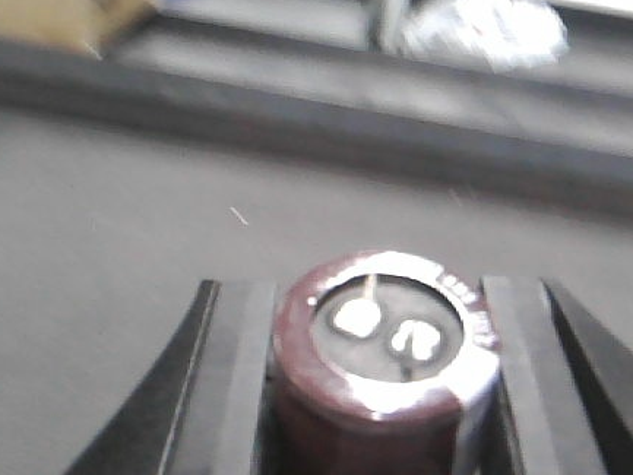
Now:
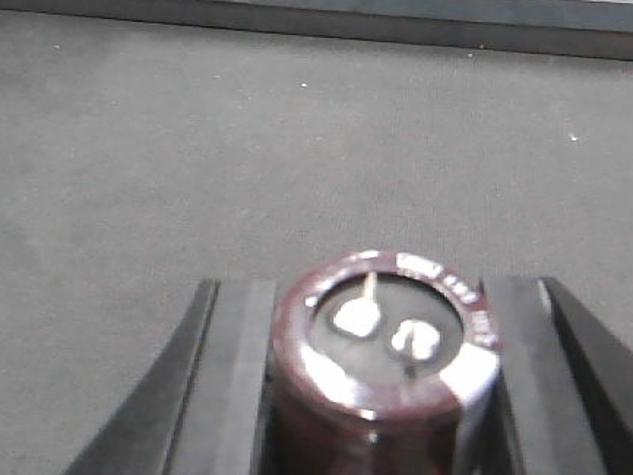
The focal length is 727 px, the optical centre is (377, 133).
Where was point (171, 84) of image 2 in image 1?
[61, 195]
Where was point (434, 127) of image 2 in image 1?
hidden
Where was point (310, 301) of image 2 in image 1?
moved
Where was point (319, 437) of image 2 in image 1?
on the gripper
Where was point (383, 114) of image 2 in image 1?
hidden
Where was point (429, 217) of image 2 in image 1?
hidden
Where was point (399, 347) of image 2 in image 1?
moved
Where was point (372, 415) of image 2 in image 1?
moved
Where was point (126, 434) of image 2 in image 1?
on the gripper
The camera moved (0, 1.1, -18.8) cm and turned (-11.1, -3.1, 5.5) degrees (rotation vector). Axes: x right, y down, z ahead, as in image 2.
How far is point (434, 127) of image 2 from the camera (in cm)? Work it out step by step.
Same point in image 1: hidden, so can't triangulate
Depth ≈ 77.4 cm
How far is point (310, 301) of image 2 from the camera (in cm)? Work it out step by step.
Same point in image 1: it moved, so can't triangulate
Depth ≈ 9.5 cm
